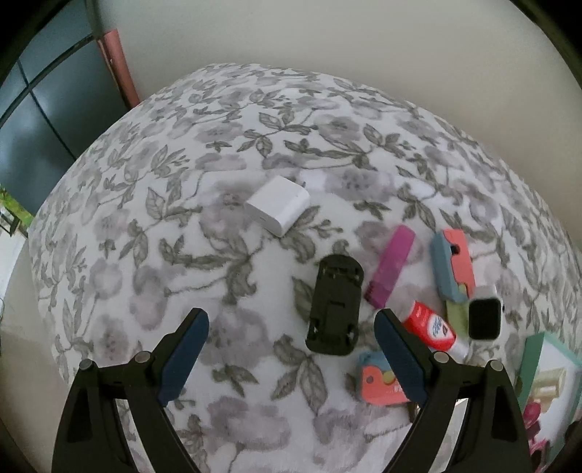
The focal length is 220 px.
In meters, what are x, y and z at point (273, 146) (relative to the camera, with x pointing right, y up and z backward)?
(-0.020, 0.127, -0.253)

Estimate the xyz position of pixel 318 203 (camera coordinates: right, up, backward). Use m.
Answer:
(0.028, 0.045, -0.212)

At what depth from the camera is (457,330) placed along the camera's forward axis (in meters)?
0.142

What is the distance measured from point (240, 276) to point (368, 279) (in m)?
0.106

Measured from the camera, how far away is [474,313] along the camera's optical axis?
131mm

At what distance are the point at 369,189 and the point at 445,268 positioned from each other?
0.354ft

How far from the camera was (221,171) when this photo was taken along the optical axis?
226mm

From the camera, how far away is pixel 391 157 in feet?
0.781

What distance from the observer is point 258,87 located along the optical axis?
1.112ft

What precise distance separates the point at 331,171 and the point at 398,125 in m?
0.175

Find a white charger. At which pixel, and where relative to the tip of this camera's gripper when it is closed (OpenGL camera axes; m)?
[277, 203], offset (-0.010, 0.073, -0.051)

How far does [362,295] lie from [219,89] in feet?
1.486

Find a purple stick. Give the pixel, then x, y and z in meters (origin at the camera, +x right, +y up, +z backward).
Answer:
[391,269], at (0.083, -0.016, -0.170)

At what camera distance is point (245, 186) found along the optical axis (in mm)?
217

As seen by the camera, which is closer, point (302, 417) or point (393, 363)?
point (393, 363)

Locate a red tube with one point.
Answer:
(433, 328)

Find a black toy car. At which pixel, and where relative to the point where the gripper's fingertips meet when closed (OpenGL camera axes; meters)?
(335, 310), offset (0.031, -0.005, -0.013)

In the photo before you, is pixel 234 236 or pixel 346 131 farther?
pixel 346 131

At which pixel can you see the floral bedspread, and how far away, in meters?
[218, 144], 0.261 meters

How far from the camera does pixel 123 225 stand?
0.213 metres

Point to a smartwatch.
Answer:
(483, 319)

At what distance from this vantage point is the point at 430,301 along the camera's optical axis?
164mm
